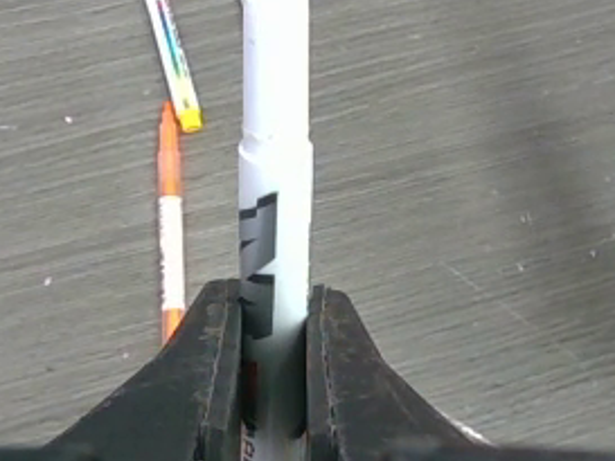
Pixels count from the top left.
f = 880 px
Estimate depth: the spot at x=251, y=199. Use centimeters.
11.8
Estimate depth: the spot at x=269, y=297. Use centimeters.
12.3
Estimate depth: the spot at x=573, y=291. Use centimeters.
39.2
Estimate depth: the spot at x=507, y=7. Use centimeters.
42.2
